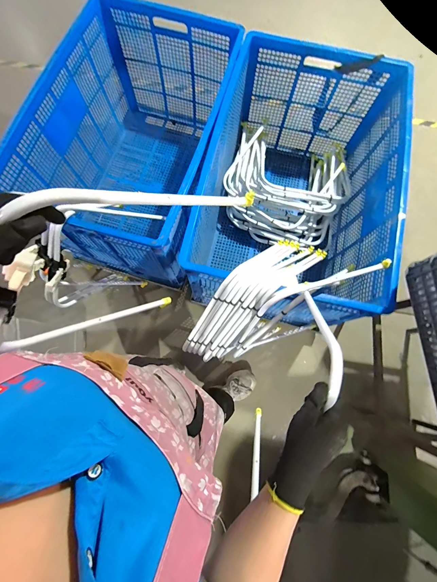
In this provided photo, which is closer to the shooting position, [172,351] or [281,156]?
[172,351]

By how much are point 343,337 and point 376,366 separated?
15.44 inches

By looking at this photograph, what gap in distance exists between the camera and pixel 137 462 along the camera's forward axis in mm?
207

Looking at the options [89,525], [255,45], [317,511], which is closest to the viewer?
[89,525]

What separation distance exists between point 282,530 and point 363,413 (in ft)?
4.207

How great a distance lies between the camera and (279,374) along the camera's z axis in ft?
4.694

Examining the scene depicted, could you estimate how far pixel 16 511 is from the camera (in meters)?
0.159

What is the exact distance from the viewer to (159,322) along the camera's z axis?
4.776 feet

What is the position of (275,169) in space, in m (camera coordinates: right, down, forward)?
(0.352, -0.752, 1.598)

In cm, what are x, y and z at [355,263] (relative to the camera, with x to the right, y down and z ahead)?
(58.7, -11.7, 110.6)

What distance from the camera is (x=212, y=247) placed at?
1.423 metres

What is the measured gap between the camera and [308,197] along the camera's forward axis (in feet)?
4.173

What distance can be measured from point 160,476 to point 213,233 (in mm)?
1300

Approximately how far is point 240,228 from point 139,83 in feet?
3.426

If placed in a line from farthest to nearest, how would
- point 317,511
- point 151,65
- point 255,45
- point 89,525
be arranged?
point 151,65 > point 317,511 > point 255,45 > point 89,525

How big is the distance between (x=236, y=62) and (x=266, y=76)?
0.955 feet

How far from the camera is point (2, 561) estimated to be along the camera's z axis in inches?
5.60

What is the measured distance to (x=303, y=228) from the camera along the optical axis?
1327mm

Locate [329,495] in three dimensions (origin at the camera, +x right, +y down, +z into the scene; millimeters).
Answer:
(509, 934, 1180)

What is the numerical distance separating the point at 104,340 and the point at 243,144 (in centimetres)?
128.3

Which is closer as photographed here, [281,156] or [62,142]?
[62,142]

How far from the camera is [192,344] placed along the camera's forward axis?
970 millimetres
